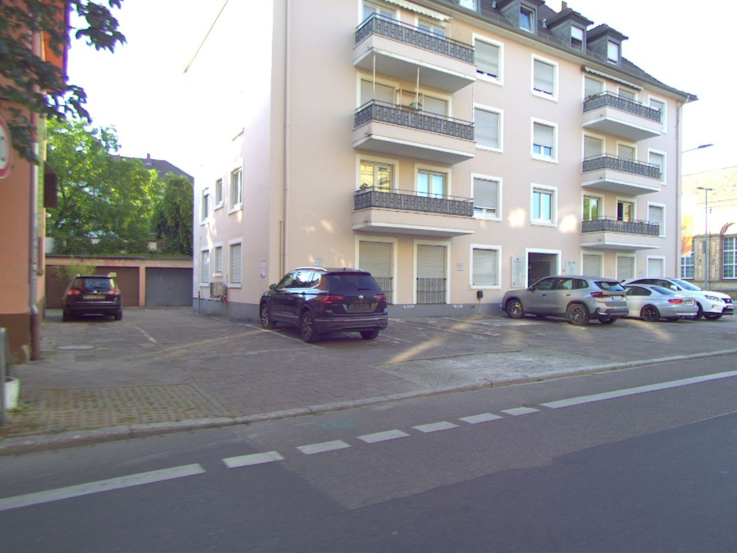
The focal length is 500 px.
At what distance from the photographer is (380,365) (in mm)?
8623

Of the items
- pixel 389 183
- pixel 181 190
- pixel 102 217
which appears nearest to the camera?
pixel 389 183

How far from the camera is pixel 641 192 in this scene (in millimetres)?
25915

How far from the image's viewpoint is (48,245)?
92.5 feet

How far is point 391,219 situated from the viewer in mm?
16168

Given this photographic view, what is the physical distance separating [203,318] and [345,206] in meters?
5.73

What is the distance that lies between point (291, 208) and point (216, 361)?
787cm

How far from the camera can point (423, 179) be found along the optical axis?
743 inches

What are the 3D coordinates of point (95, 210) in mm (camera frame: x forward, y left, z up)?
(35824, 19892, 4654)

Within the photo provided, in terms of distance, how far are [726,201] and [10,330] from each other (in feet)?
208

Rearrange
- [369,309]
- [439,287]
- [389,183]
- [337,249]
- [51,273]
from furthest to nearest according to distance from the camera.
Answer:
[51,273]
[439,287]
[389,183]
[337,249]
[369,309]

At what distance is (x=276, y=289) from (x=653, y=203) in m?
22.5

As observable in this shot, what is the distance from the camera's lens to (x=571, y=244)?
22985mm

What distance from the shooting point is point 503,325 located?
14704 millimetres

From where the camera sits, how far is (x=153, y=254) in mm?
25901

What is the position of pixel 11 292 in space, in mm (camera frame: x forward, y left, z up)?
(7861, 5728, -241)

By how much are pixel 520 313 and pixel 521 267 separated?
2.65 metres

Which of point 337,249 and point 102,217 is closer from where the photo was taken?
point 337,249

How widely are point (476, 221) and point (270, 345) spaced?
1211 cm

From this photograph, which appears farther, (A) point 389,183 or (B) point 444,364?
(A) point 389,183

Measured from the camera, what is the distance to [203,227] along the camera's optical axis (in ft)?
71.2

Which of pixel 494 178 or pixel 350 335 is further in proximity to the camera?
pixel 494 178

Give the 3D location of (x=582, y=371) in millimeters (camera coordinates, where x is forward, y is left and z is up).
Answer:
(8639, -3679, -1573)
